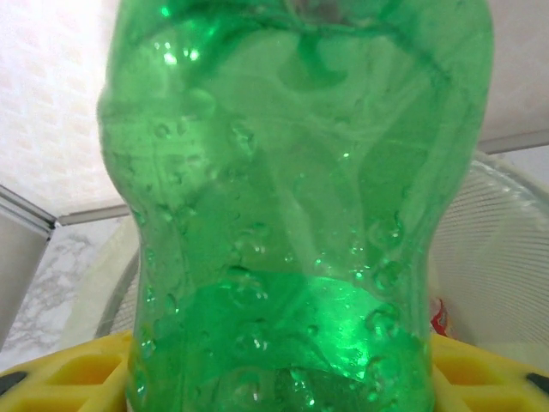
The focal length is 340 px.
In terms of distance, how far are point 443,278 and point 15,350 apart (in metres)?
0.699

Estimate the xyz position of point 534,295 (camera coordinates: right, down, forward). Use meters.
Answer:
(0.139, 0.046, 0.178)

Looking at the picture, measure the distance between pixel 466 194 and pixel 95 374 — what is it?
0.197 meters

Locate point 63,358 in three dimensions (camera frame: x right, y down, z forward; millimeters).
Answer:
(-43, 31, 69)

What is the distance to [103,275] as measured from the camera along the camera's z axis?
21.1 centimetres

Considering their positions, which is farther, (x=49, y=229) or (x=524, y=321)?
(x=49, y=229)

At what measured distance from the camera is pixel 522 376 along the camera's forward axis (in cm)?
6.3

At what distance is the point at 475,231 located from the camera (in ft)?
0.669

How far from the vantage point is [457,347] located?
0.074m

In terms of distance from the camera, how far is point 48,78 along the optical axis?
17.56 inches

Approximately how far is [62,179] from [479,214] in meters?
0.704

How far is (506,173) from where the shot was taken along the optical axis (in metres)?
0.168

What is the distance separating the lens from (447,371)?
0.070 meters

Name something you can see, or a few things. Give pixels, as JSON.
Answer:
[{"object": "close-up green bottle", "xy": [292, 215]}]

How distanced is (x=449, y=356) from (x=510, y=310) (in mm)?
182

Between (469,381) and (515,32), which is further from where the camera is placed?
(515,32)

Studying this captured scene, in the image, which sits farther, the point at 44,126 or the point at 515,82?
the point at 44,126

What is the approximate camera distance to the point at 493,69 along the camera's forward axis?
0.407 metres
